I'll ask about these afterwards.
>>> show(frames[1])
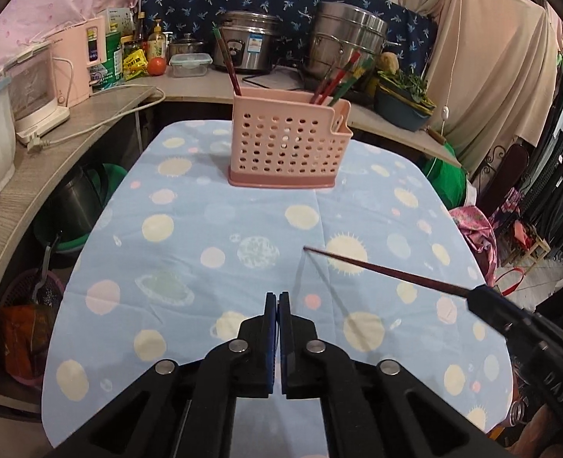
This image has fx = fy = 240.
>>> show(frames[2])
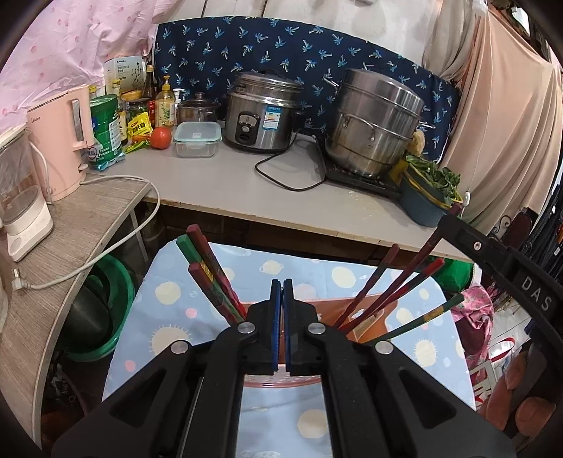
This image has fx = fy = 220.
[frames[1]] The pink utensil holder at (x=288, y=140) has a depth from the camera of 326 mm.
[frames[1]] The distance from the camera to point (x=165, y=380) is 57 mm.
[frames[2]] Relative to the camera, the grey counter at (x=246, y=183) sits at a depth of 547 mm.
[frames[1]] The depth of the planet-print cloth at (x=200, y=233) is 296 mm.
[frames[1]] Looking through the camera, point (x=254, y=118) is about 295 mm away.
